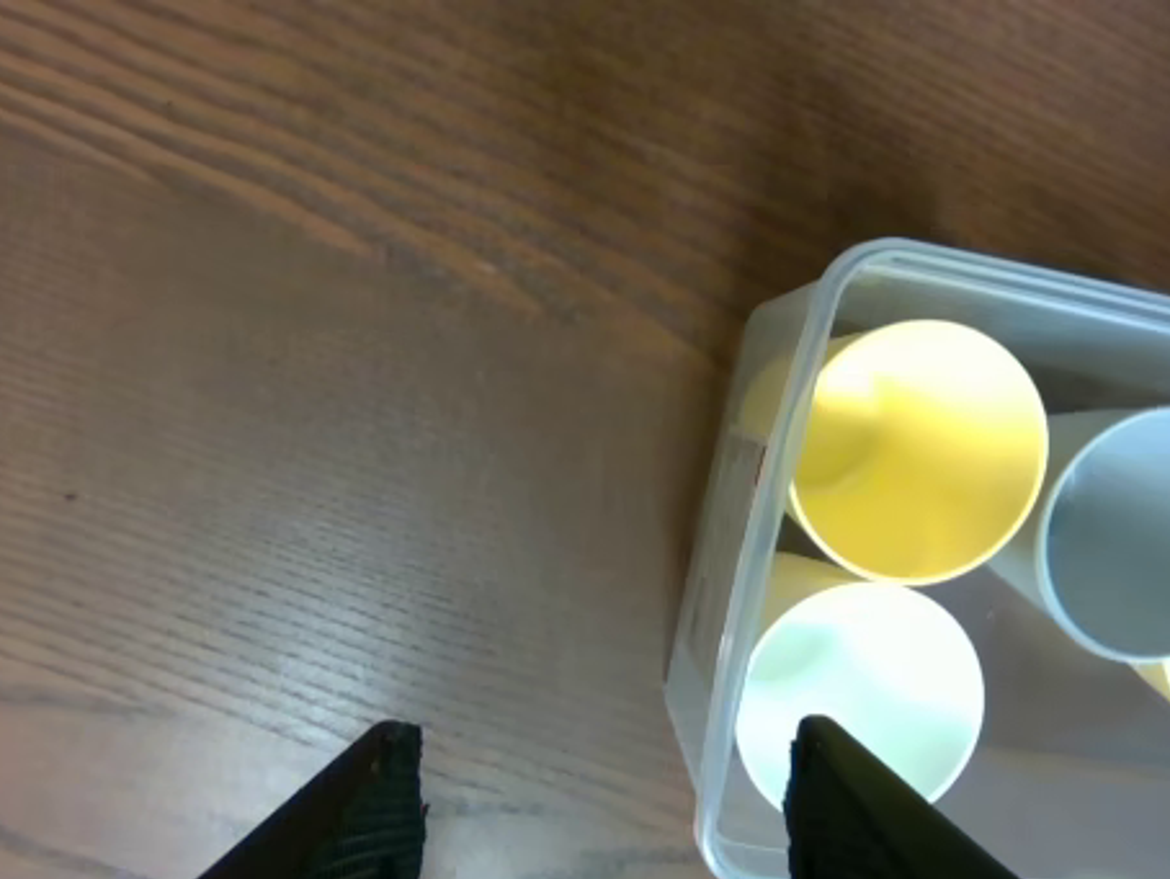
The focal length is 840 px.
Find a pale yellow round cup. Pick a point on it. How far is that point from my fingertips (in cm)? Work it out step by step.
Where the fingertips would meet: at (579, 761), depth ≈ 9.5 cm
Pale yellow round cup: at (926, 436), depth ≈ 28.5 cm
Forward = object depth − fingertip depth = 28.5 − 9.5 = 19.0 cm
Right of the fingertips ≈ 11.7 cm
Down from the fingertips ≈ -4.3 cm
Straight-line distance = √(forward² + right² + down²) = √(19.0² + 11.7² + (-4.3)²) = 22.7 cm
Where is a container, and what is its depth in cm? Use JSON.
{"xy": [1160, 836], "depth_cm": 36.8}
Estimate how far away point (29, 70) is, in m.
0.273
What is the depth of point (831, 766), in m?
0.079
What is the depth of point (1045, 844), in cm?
36.1
